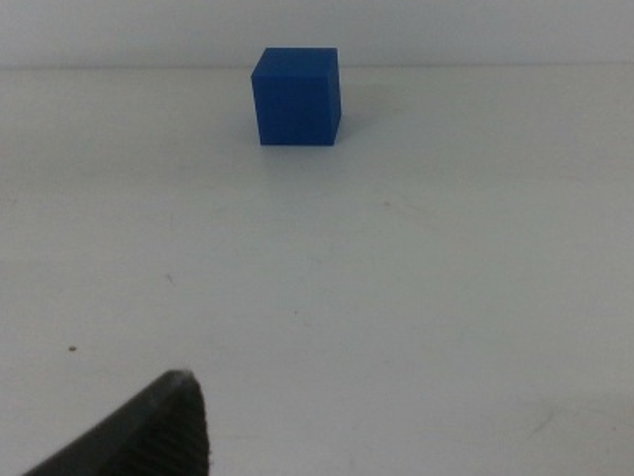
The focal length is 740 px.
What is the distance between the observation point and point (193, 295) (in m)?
0.393

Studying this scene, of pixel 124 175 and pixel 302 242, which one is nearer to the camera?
pixel 302 242

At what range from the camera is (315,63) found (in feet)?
1.653

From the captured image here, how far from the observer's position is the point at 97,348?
1.201 feet

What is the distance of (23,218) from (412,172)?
0.781 feet

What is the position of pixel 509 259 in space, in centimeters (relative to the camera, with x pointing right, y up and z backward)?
(10.4, -1.2, -39.6)

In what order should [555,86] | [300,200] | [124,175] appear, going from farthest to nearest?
[555,86] → [124,175] → [300,200]

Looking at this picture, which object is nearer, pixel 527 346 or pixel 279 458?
pixel 279 458

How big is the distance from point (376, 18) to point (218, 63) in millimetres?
144

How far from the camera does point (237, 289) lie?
394 mm

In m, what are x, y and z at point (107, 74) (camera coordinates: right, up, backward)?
(-0.174, 0.137, -0.646)

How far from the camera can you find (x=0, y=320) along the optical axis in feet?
1.274

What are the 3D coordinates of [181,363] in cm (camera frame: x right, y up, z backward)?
(-6.1, -5.7, -35.3)

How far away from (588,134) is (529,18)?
142mm

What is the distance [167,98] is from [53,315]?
26.0 cm

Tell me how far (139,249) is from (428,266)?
0.162 metres

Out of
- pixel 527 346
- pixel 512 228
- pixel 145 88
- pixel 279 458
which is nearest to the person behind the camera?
pixel 279 458

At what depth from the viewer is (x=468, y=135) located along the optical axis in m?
0.519

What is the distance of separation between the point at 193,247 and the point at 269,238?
0.138 ft

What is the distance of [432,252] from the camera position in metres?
0.407

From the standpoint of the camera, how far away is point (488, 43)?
61.7cm

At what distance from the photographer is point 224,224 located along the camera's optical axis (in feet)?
1.458

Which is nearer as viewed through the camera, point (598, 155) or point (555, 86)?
point (598, 155)
